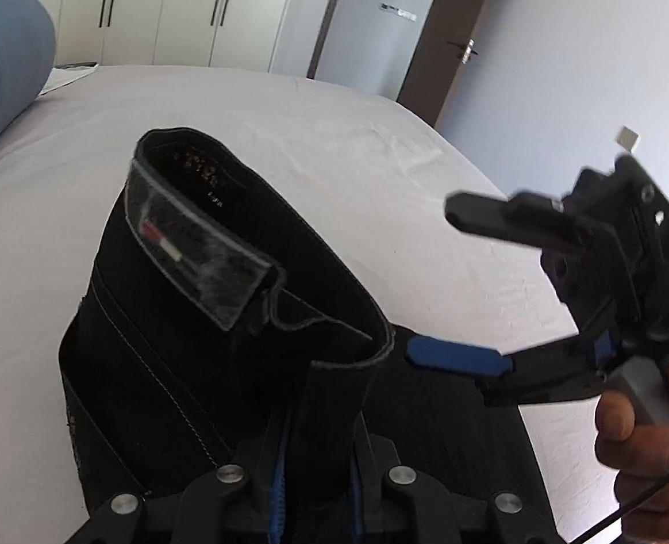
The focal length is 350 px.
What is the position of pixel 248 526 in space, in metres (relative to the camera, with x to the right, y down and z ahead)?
(-0.017, 0.050, 0.055)

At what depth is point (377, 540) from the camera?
0.057 metres

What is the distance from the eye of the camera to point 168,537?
53 mm

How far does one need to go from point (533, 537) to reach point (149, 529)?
80 millimetres

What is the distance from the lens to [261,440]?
8.3 cm

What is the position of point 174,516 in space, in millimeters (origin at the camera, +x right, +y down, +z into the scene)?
(-35, 53, 57)

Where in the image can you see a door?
(384, 4)

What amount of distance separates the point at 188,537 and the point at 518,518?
6.6 centimetres

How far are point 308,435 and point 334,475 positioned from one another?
0.017m

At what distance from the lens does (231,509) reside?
6.0 cm

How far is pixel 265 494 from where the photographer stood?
2.53 inches

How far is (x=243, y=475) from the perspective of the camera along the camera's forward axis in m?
0.067

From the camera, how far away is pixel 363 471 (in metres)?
0.074

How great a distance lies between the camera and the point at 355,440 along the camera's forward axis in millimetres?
86
